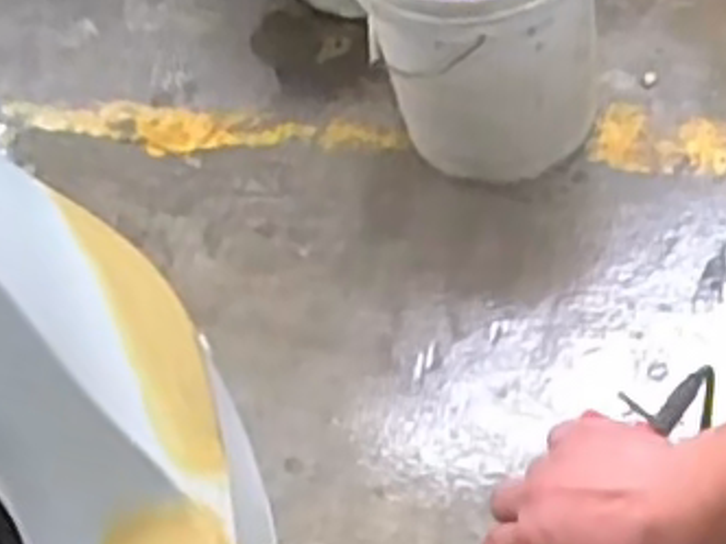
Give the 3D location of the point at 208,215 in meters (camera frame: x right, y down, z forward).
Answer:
(-0.215, -0.081, 1.813)

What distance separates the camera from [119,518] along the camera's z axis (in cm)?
78.4

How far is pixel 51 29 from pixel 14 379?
4.676ft

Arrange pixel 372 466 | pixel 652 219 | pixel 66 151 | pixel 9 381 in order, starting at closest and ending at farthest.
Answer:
pixel 9 381, pixel 372 466, pixel 652 219, pixel 66 151

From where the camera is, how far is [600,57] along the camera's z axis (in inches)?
71.56

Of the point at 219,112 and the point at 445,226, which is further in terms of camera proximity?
the point at 219,112

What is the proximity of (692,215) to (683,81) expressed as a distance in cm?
25.1

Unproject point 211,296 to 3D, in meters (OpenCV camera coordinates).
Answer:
(-0.204, 0.034, 1.740)

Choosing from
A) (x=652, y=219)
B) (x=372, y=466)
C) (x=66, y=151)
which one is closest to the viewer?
(x=372, y=466)

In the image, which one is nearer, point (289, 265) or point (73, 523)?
point (73, 523)

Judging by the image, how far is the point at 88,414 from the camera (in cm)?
76.8

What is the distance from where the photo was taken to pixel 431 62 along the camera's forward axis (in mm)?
1506

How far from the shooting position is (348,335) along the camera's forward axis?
1669mm

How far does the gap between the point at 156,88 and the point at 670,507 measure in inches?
59.50

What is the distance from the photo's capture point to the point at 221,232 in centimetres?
179.0

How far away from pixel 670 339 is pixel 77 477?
0.93 m

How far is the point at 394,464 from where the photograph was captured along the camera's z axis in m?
1.49

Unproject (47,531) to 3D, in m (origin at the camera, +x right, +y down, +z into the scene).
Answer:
(-0.184, 0.155, 0.759)

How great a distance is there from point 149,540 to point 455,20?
2.695 ft

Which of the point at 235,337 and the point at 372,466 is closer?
the point at 372,466

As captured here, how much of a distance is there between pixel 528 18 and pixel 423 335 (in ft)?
1.43

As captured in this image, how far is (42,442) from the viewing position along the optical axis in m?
0.76

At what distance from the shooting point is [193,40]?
6.450 feet
